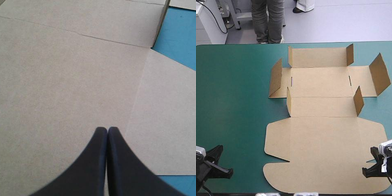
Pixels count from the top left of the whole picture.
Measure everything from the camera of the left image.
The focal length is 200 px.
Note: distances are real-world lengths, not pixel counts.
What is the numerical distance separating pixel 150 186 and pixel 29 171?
194 millimetres

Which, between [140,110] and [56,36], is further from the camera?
[56,36]

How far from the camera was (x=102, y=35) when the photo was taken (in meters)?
0.311

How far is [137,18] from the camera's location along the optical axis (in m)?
0.320

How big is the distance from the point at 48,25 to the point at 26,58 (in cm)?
7.3

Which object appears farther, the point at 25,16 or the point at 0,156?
the point at 25,16

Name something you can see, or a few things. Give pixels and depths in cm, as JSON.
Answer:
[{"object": "lid panel", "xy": [56, 89], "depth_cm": 27.3}]

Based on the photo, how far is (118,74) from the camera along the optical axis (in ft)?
0.902

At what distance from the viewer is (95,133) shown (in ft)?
0.358

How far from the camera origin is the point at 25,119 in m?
0.258

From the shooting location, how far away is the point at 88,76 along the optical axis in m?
0.278

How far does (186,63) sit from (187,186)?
15.4 cm

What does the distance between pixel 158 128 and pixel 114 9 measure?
8.45 inches

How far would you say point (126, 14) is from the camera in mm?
326

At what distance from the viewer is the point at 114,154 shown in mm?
88

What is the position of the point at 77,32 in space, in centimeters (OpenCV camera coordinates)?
(-3.2, -10.4, 31.8)

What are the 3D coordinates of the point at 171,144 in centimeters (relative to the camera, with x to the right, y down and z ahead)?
(8.2, 5.2, 22.7)

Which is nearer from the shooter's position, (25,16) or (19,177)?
(19,177)
